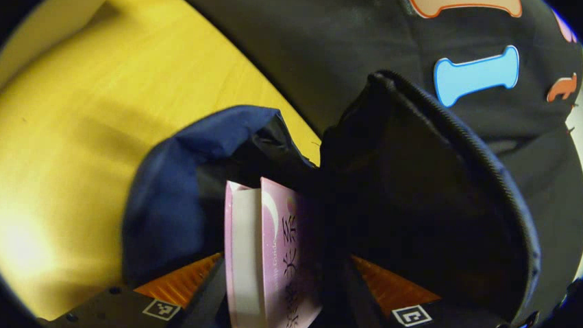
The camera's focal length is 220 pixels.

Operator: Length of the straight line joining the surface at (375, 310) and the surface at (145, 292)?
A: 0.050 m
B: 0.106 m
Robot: B
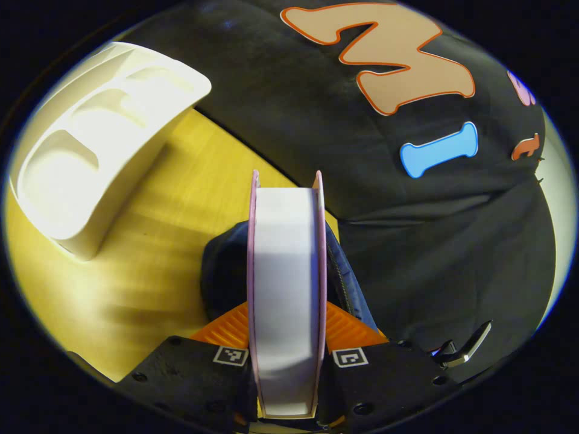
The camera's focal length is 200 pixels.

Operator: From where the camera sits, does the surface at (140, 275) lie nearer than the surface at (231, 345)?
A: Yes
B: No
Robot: B
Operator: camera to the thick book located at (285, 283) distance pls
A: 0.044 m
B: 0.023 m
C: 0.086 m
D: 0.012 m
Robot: C
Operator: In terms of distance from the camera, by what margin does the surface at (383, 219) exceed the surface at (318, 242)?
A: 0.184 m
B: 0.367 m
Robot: B
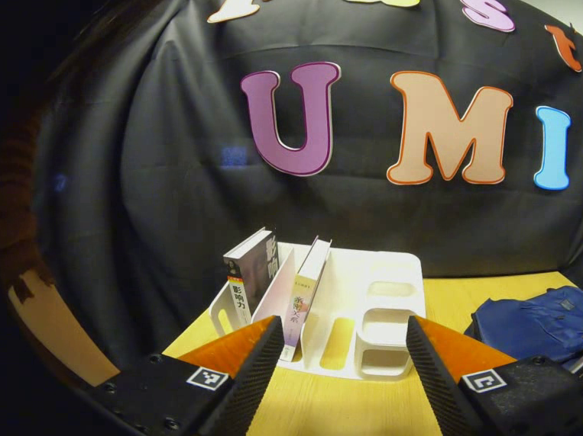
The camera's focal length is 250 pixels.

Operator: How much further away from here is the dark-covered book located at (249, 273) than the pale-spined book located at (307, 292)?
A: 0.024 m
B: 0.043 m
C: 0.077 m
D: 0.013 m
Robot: C
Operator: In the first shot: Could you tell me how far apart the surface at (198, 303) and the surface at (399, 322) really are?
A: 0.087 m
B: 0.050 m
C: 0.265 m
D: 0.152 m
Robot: A
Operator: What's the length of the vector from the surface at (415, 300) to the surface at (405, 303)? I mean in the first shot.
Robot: 0.005 m.
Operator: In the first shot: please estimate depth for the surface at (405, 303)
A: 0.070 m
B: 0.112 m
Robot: A
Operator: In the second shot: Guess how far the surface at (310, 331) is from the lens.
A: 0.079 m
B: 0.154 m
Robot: A
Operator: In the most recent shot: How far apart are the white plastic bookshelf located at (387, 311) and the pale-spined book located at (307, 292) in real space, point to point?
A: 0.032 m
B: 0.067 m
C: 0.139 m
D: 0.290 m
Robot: C
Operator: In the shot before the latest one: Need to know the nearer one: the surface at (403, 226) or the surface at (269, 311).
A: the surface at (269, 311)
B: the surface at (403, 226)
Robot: A
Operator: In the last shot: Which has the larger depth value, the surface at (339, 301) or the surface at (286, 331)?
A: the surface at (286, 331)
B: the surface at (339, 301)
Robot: B
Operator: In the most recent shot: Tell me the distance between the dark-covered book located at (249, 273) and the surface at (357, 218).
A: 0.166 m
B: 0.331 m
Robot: B
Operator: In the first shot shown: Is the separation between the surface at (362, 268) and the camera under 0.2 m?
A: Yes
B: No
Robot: A
